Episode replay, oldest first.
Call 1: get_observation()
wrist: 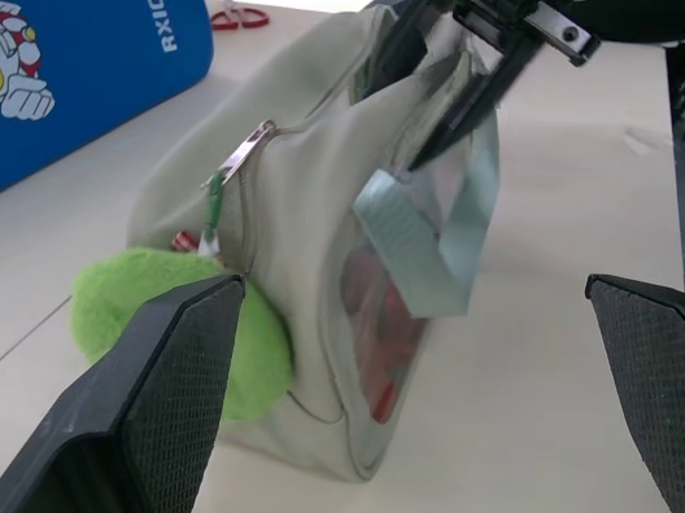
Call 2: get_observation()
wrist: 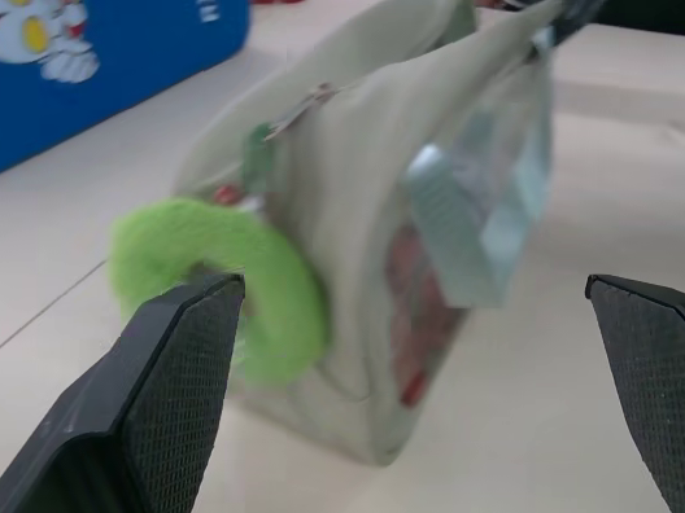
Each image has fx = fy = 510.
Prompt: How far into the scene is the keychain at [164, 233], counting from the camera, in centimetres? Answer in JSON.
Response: {"value_cm": 16.9}

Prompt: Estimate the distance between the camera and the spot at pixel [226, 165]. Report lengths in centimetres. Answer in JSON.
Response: {"value_cm": 19.0}

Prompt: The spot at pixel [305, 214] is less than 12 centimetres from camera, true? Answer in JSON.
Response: {"value": false}

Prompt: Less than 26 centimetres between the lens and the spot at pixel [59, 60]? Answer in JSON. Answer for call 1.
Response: {"value": false}

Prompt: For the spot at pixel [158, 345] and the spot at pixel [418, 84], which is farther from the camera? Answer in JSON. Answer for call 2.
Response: {"value": "spot at pixel [418, 84]"}

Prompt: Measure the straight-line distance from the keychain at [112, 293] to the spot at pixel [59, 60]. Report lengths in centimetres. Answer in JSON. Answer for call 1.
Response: {"value_cm": 38.3}

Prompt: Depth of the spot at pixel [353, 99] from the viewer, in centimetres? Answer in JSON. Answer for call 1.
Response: {"value_cm": 23.2}

